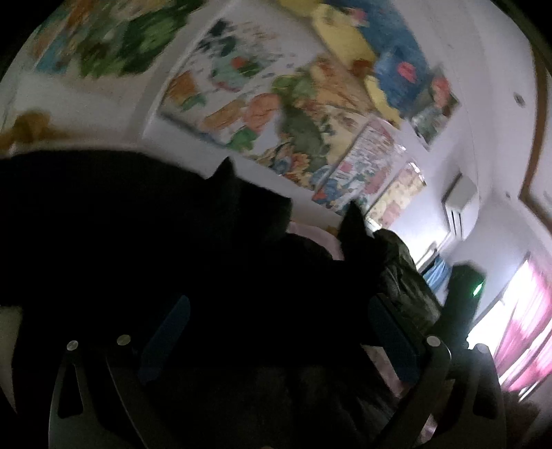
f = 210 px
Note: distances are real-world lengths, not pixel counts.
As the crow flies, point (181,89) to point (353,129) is 48 centimetres.
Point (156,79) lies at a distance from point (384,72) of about 59 centimetres.
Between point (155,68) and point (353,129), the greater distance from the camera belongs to point (353,129).
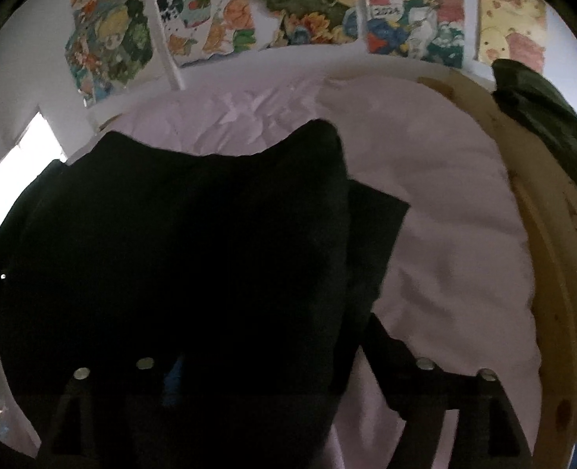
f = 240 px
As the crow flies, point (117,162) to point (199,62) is 56 centimetres.
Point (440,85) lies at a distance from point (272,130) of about 43 centimetres.
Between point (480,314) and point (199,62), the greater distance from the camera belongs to point (199,62).
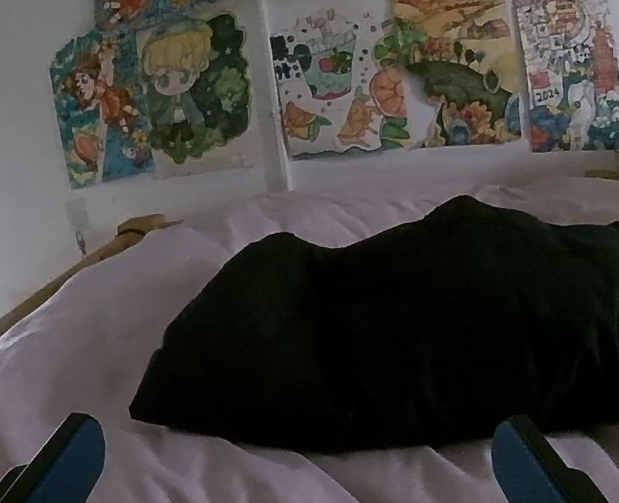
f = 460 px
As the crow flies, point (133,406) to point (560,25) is 105 centimetres.
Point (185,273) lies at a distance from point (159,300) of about 7 centimetres.
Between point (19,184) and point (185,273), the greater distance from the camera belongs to point (19,184).
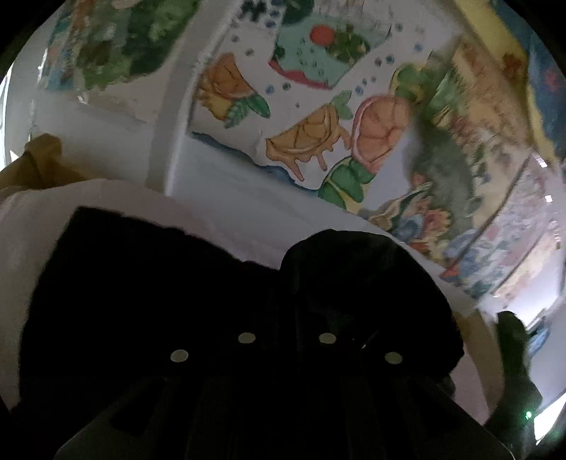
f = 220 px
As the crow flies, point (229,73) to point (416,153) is 26 centimetres.
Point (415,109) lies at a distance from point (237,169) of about 25 centimetres.
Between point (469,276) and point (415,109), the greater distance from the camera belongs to point (469,276).
